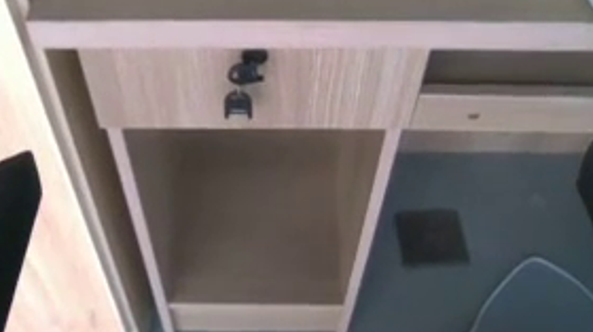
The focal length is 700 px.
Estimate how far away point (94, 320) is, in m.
1.003
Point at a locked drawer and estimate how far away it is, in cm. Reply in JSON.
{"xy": [206, 89], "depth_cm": 62.3}
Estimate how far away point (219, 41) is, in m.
0.563
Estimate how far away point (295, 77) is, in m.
0.616
